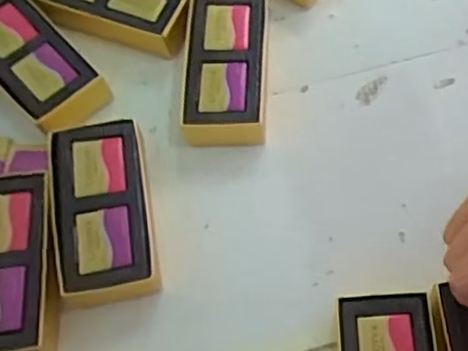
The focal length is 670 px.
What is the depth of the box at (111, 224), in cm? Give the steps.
Endpoints: (88, 124), (112, 301)
Real size ≈ 11.5 cm
Size in pixels = √((112 − 88)² + (301 − 124)²) = 179 px
Distance from the camera = focal length × real size ÷ size in pixels = 670 × 11.5 ÷ 179 = 43.0 cm
